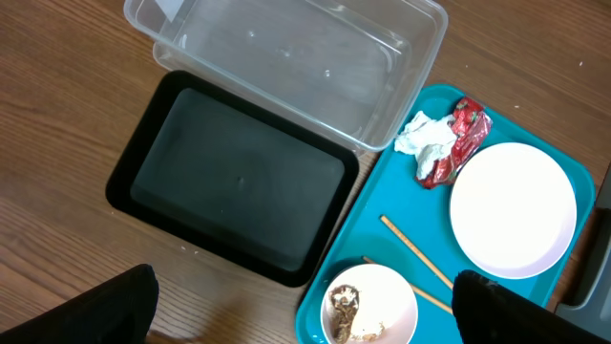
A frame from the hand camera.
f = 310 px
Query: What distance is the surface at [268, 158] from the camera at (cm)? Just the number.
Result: 41.9
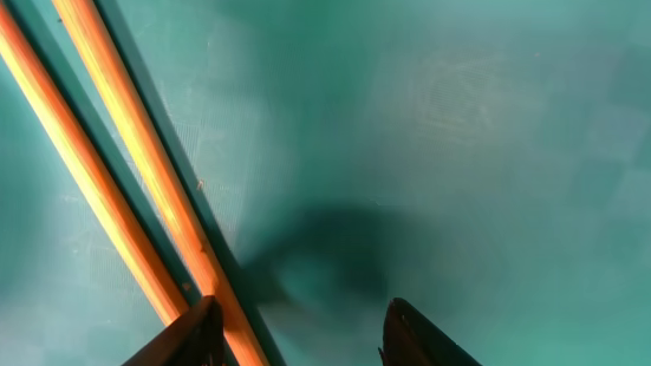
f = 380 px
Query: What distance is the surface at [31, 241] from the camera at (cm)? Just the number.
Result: 9.8
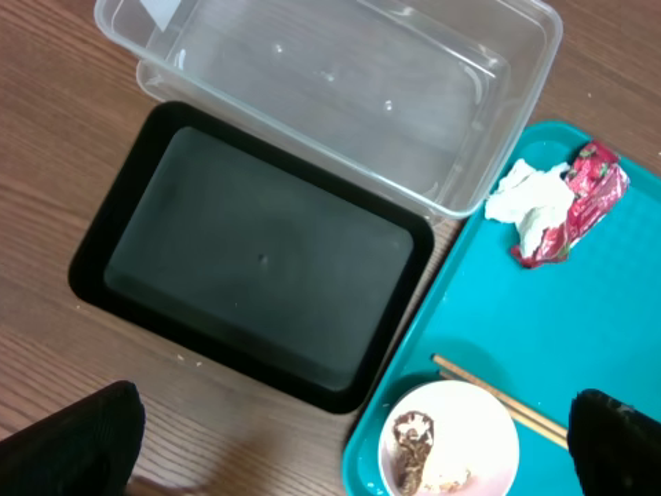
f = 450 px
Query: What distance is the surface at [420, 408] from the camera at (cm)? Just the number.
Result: 39.6
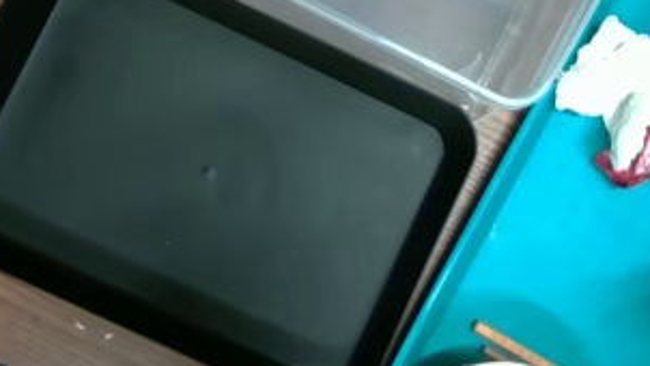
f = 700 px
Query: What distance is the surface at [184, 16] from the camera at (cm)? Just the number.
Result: 41.8
